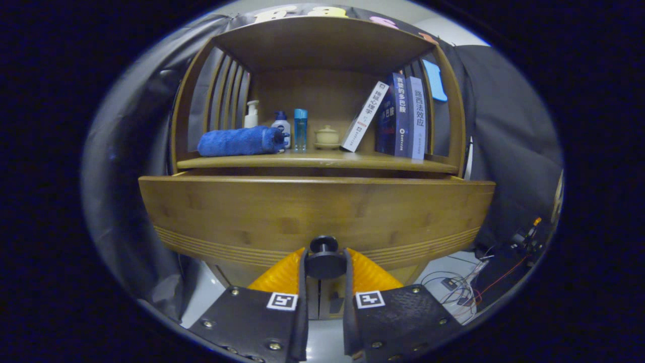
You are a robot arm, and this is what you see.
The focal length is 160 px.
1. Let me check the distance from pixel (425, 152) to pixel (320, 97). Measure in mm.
Pixel (425, 152) and pixel (320, 97) are 413 millimetres apart.
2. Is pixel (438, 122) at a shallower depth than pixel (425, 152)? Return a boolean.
False
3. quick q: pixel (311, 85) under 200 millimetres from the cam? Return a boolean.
False
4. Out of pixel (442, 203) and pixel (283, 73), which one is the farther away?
Of the two, pixel (442, 203) and pixel (283, 73), the farther is pixel (283, 73).
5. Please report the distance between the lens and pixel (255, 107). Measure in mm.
The camera is separated from pixel (255, 107) by 428 millimetres.
